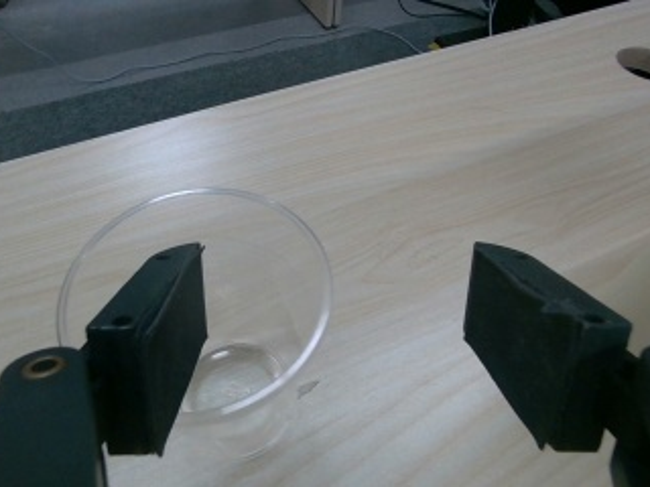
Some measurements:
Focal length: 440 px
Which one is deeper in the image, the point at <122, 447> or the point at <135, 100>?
The point at <135, 100>.
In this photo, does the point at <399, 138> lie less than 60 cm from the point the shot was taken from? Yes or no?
Yes.
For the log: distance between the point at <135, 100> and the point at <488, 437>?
142.3 cm.
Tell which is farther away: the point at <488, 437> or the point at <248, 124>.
The point at <248, 124>.
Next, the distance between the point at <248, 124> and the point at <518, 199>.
17.9 cm.
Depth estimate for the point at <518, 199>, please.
27.0 cm.
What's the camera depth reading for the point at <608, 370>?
6.9 cm.
